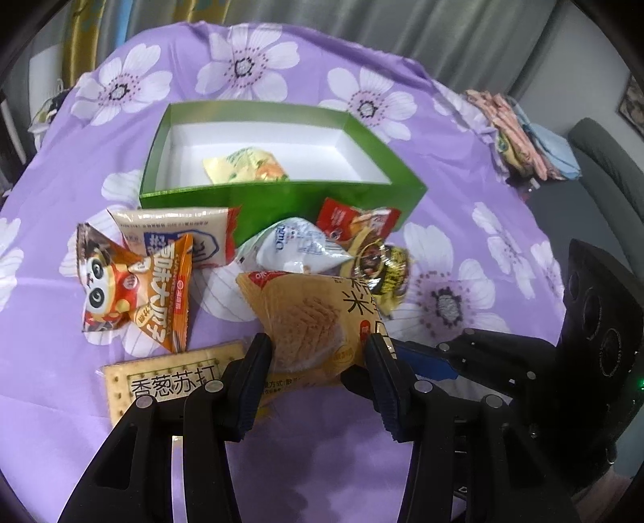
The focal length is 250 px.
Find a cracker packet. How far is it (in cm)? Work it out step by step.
Position in the image: (318, 320)
Endpoints: (306, 274), (329, 381)
Size in pixels = sqrt((329 - 306)^2 + (381 - 274)^2) = 109 px
Physical size: about 5.6 cm
Distance = focal length * physical size / size in pixels = 250 * 5.6 / 109 = 12.8 cm
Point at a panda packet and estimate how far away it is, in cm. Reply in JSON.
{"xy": [126, 285], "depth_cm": 11.7}
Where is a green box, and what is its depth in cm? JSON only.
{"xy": [327, 153], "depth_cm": 35.8}
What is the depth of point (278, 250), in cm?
15.1
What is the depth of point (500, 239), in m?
0.40
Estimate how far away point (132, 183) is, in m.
0.21
